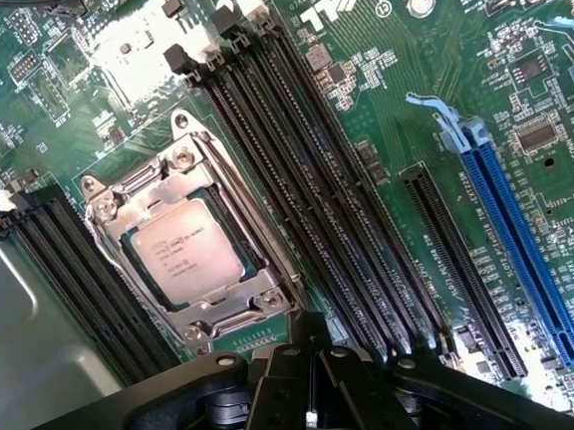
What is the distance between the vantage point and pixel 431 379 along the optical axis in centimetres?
9.7

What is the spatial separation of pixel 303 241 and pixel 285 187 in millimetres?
23

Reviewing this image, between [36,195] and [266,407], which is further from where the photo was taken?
[36,195]

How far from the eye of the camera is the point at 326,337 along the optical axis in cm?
13.2

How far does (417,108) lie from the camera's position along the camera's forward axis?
0.136m

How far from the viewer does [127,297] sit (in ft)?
0.617

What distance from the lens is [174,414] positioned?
0.291 ft

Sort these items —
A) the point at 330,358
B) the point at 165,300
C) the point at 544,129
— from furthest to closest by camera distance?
the point at 165,300 → the point at 544,129 → the point at 330,358

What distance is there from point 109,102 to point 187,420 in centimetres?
12.8

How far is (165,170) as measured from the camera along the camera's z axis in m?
0.161

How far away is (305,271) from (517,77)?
0.102m

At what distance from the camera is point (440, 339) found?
156 mm

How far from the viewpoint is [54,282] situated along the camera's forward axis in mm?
194

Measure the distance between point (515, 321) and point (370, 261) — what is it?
6.1cm

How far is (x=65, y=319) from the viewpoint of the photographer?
0.206 m

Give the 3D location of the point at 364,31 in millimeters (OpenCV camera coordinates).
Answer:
(26, -61, 131)

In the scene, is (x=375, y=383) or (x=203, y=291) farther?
(x=203, y=291)

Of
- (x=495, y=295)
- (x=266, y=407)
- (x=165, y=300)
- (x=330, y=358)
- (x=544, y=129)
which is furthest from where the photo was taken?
(x=165, y=300)

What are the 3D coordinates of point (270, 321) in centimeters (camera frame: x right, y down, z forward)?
(-0.7, 4.8, 17.6)

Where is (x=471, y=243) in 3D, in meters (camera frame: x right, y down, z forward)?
(0.069, 0.011, 0.147)

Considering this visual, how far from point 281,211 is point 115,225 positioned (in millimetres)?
76

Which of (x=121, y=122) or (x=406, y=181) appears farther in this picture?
(x=121, y=122)

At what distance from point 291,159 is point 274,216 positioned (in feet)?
0.083
